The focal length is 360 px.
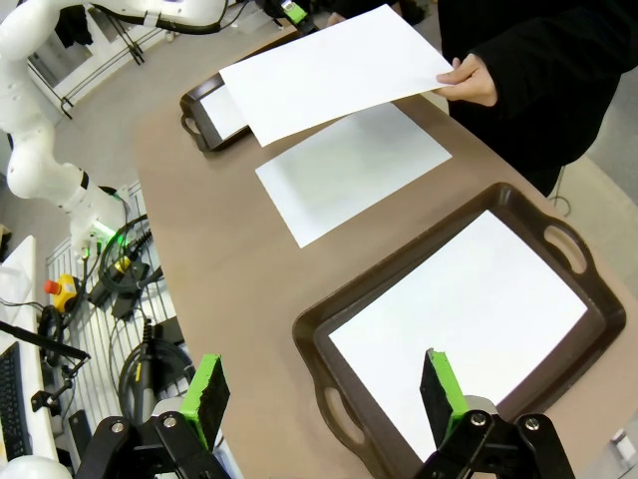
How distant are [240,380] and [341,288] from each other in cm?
19.7

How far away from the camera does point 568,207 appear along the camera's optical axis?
1328mm

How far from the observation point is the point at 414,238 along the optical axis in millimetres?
516

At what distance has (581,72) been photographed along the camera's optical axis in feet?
1.238

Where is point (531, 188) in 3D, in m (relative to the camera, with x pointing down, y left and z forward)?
(-0.091, -0.331, 0.494)

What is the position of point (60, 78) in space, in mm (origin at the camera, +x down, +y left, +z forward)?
(-1822, 2819, 2867)

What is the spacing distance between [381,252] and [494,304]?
7.03 inches

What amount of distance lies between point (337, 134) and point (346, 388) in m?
0.450

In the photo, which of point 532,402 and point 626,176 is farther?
point 626,176

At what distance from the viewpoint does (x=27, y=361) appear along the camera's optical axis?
0.723m

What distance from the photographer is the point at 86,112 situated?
294.6 cm

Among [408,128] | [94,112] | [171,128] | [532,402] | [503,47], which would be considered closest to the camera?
[532,402]

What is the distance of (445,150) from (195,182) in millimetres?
486

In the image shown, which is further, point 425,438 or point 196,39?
point 196,39

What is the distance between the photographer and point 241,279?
0.563 metres

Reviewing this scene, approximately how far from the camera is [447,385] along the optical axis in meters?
0.105

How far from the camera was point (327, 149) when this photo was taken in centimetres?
64.4

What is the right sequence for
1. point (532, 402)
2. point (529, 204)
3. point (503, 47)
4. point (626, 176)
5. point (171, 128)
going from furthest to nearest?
point (626, 176)
point (171, 128)
point (529, 204)
point (503, 47)
point (532, 402)

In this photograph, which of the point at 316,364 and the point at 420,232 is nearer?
the point at 316,364

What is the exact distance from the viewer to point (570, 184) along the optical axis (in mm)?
1374

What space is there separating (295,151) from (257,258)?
225mm

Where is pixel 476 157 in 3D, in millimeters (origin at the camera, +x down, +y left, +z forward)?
(-149, -260, 553)

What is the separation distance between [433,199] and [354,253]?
15.1cm
